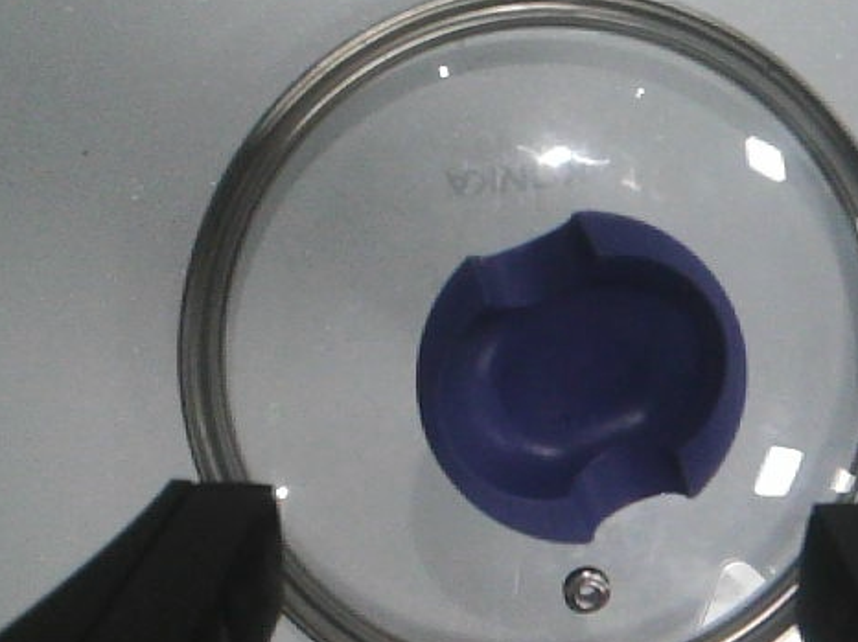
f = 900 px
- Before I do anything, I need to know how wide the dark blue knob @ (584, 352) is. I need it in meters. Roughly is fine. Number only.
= 0.06
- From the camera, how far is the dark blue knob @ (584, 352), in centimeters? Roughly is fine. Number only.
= 17
